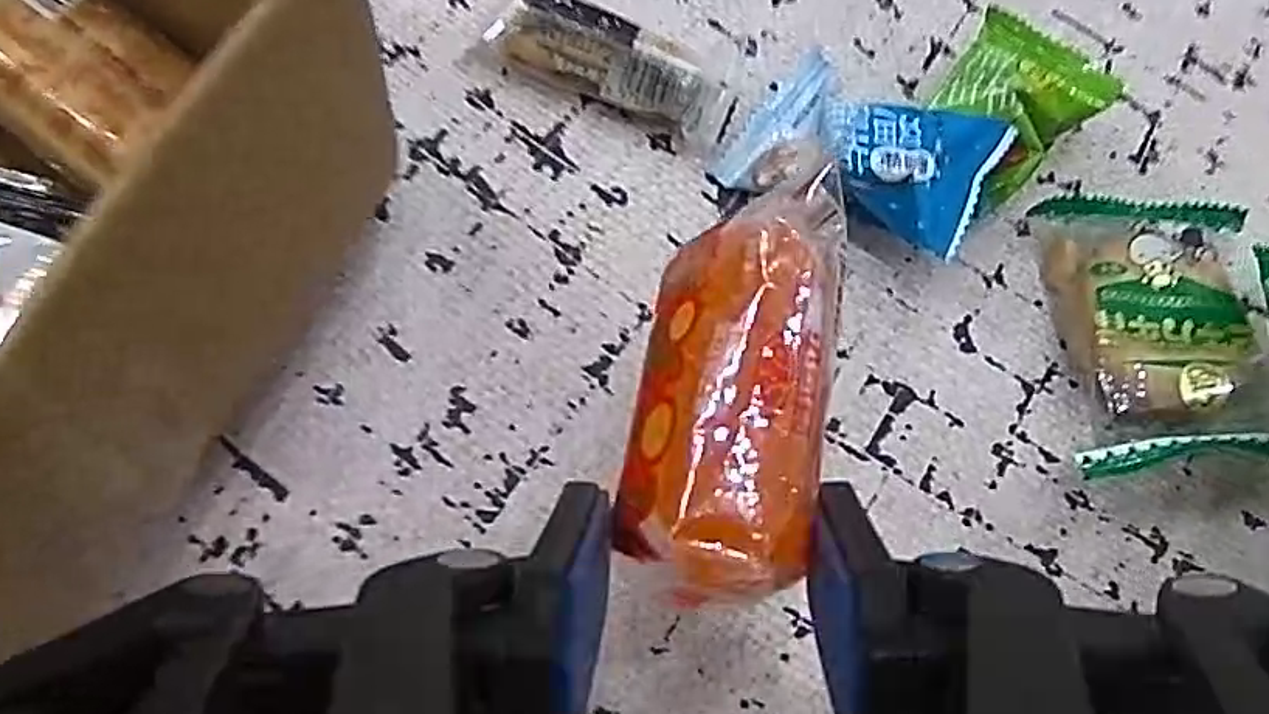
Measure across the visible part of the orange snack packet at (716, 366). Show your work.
Real size ≈ 2.5 cm
Opposite edges: (644, 356), (833, 383)
Size in the image = √((833 − 644)² + (383 − 356)²) = 191 px
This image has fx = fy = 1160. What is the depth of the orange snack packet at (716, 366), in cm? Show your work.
Distance from the camera = focal length × real size / size in the image = 1160 × 2.5 / 191 = 15.2 cm
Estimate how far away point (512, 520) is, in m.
0.236
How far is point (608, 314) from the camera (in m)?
0.262
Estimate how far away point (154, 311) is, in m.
0.165
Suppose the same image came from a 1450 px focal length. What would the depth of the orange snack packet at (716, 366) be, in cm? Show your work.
Distance from the camera = focal length × real size / size in the image = 1450 × 2.5 / 191 = 19.0 cm
